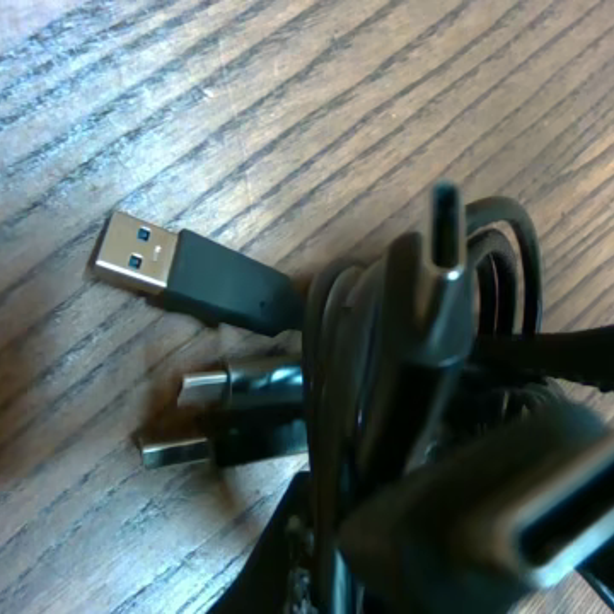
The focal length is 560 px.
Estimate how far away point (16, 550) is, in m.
0.101
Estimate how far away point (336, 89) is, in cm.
12.9
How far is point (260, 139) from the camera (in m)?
0.120
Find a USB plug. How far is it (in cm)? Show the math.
Location: (205, 282)
Opposite edges: (187, 313), (217, 244)
Size in pixels = √((217 − 187)² + (313 − 244)²) = 75 px
Actual size ≈ 1.5 cm
Distance from the camera = focal length × actual size ÷ size in pixels = 560 × 1.5 ÷ 75 = 11.2 cm
